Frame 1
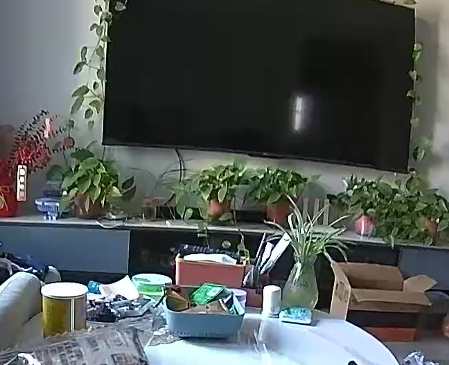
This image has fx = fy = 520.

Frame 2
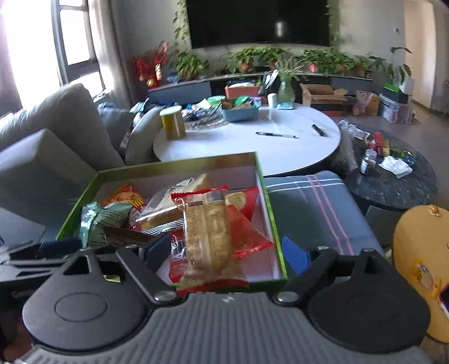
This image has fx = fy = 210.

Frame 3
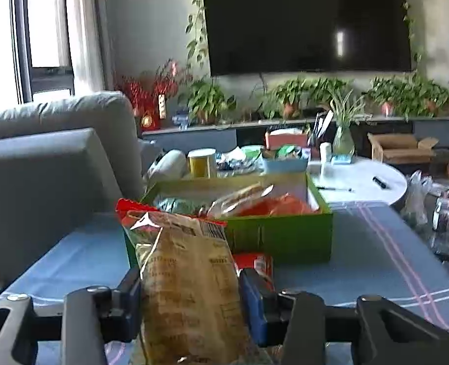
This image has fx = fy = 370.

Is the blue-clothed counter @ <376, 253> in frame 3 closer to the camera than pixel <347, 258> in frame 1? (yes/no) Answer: yes
